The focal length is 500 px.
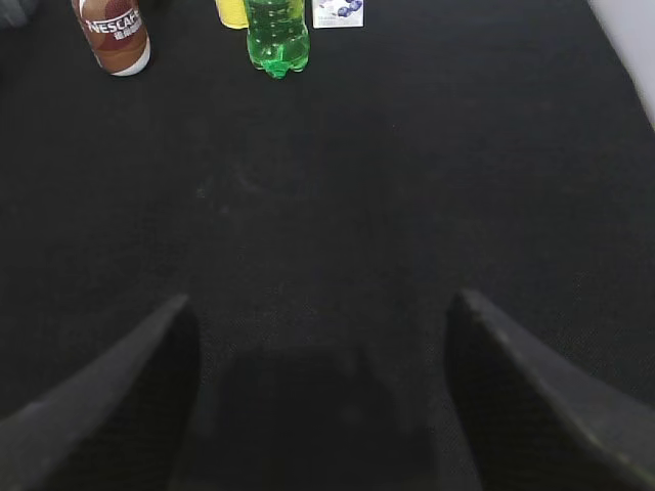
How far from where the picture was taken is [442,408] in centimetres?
26.9

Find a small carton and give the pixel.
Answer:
(338, 13)

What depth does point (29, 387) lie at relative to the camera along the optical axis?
277 millimetres

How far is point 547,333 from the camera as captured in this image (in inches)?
11.55
